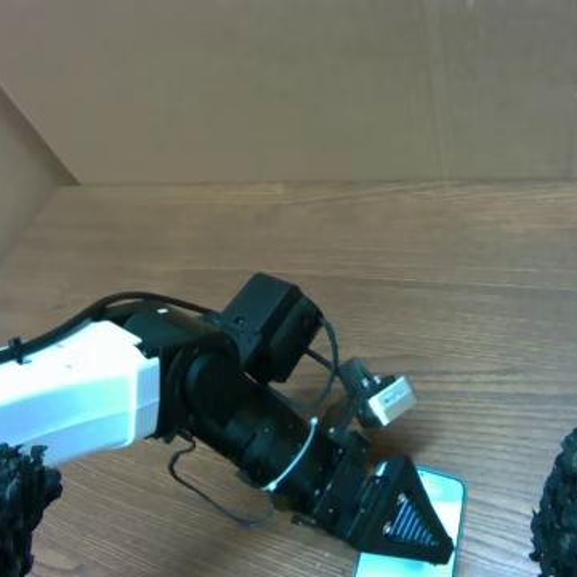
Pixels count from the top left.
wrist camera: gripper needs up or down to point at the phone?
down
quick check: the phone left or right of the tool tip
right
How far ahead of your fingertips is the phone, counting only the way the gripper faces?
25.7 centimetres
